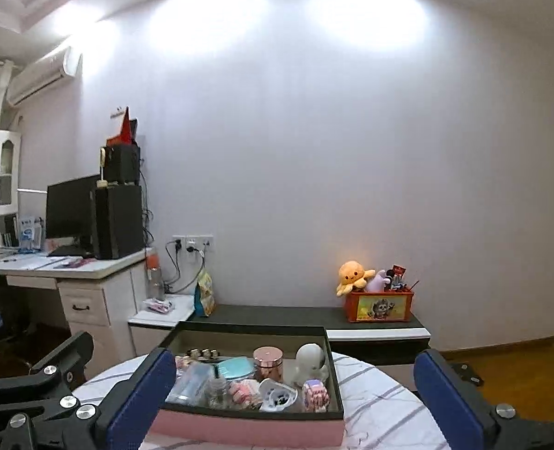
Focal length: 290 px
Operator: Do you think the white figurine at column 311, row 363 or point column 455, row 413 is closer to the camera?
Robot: point column 455, row 413
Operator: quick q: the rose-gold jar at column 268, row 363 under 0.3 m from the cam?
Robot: no
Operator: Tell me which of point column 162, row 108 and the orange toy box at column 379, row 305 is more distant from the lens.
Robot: point column 162, row 108
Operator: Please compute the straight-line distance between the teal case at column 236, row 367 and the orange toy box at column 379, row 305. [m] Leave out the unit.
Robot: 1.07
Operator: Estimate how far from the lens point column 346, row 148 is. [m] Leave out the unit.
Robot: 1.42
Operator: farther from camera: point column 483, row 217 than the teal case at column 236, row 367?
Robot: yes
